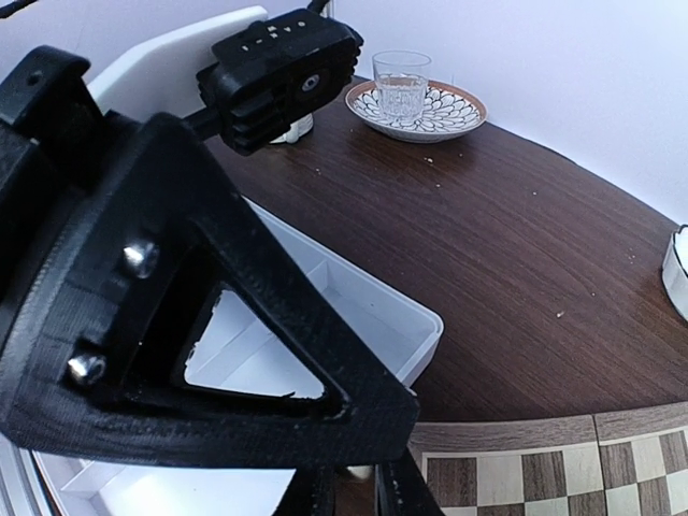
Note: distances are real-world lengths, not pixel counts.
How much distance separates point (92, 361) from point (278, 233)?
26.4 centimetres

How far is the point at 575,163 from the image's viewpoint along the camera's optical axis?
1.502 feet

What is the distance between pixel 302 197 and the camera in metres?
0.39

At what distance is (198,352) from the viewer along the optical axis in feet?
0.85

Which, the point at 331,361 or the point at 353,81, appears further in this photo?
the point at 353,81

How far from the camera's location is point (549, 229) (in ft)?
1.17

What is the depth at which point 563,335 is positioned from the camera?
26.6cm

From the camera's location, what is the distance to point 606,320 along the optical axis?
273 millimetres

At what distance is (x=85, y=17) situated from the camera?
0.36 meters

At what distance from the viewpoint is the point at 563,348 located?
0.844ft

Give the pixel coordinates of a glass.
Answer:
[402,84]

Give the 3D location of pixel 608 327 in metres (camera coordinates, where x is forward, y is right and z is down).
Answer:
(0.268, 0.234, 0.065)

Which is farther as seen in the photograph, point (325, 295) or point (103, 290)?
point (325, 295)

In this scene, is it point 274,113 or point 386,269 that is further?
point 386,269

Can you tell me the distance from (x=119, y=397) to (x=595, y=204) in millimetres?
497

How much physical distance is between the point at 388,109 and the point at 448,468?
0.46 metres

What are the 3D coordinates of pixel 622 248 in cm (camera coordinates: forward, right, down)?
(33.6, 31.3, -0.7)

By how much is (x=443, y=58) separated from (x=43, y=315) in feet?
2.14
